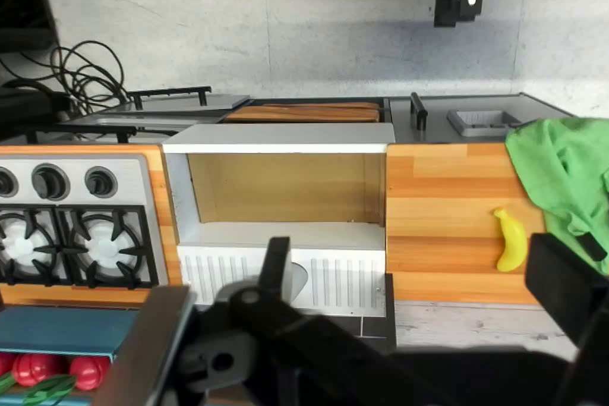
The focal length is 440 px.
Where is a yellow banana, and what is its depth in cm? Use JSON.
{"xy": [513, 241], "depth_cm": 58.7}
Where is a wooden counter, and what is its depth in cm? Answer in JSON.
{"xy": [444, 197], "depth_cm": 58.8}
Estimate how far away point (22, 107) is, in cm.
102.8
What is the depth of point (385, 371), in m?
0.079
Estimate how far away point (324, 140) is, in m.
0.623
